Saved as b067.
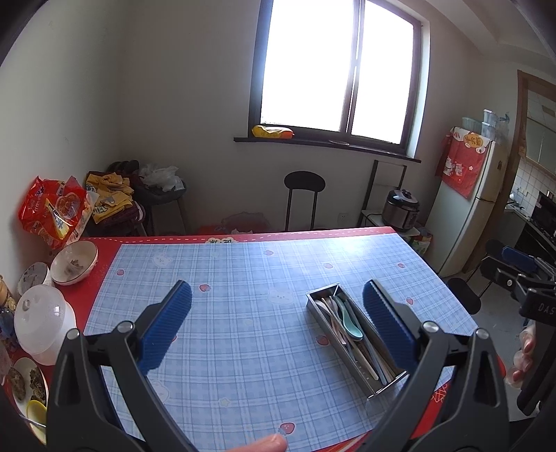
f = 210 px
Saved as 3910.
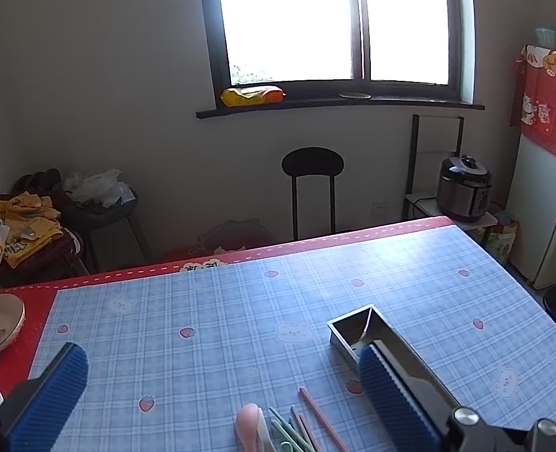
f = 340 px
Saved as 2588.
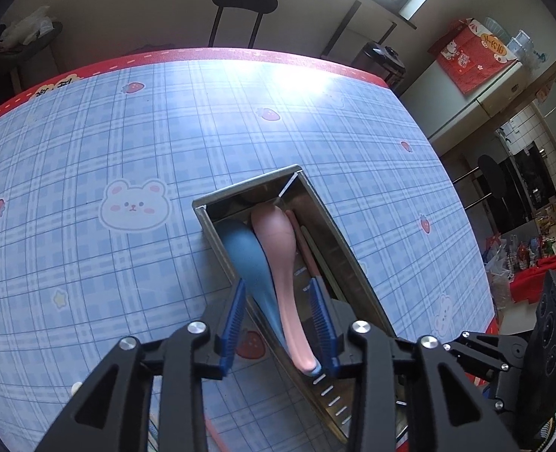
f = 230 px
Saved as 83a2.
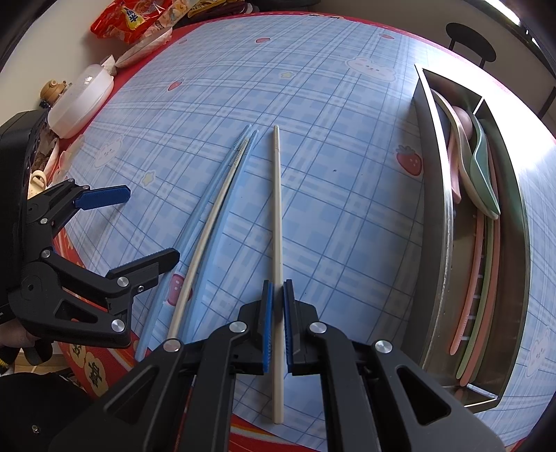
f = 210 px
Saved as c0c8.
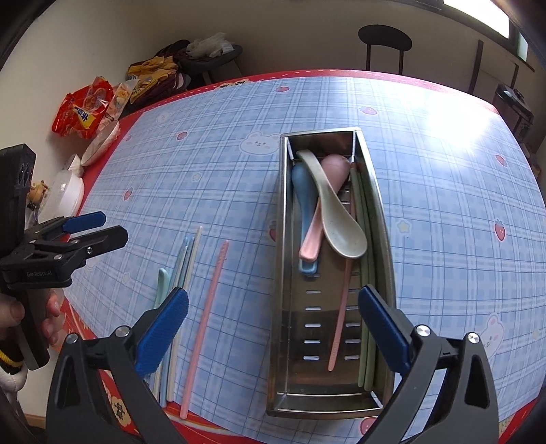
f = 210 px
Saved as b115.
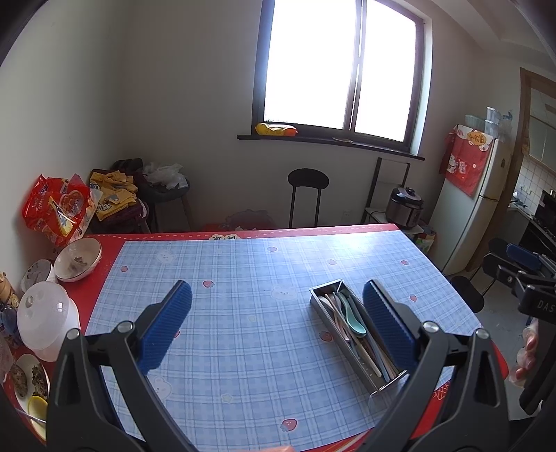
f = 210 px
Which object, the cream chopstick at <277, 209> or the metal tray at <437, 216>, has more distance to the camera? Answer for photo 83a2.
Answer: the cream chopstick
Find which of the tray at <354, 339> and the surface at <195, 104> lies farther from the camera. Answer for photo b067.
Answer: Farther: the surface at <195, 104>
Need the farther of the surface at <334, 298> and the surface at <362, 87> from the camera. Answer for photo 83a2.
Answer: The surface at <362, 87>.
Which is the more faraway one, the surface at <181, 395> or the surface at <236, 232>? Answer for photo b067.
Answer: My answer is the surface at <236, 232>.
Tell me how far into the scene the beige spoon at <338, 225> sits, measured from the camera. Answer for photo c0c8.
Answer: That's 19.4 cm.
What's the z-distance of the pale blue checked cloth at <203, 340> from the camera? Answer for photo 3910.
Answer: It's roughly 55.9 cm from the lens.
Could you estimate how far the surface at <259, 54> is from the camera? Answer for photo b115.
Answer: Approximately 100.6 cm.
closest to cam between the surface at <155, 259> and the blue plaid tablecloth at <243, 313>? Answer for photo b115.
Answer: That's the blue plaid tablecloth at <243, 313>.
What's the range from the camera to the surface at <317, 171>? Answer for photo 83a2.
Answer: That's 15.3 cm.
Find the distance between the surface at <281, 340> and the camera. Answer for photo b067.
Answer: It's 40.1 cm away.
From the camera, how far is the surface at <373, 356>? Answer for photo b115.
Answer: Roughly 35.7 cm from the viewpoint.
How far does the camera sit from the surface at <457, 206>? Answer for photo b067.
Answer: 138.0 cm.
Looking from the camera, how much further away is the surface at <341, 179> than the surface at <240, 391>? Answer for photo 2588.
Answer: That's about 11.8 cm.
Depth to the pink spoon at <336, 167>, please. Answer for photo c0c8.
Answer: I'd say 21.8 cm.
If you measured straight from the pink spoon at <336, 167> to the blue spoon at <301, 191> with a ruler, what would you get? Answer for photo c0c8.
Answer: It comes to 4.8 cm.
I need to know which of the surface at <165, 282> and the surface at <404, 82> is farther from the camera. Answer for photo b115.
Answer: Farther: the surface at <404, 82>
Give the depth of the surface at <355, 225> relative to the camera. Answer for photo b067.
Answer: 177.4 cm from the camera.
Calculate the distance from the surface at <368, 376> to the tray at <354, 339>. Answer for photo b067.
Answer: That's roughly 9.0 cm.
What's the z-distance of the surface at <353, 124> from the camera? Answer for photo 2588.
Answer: It's about 32.5 cm away.
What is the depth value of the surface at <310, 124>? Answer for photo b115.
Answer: Its depth is about 138.0 cm.
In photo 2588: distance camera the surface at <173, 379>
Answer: Approximately 5.0 cm.
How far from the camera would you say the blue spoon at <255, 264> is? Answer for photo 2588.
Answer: That's 17.1 cm.
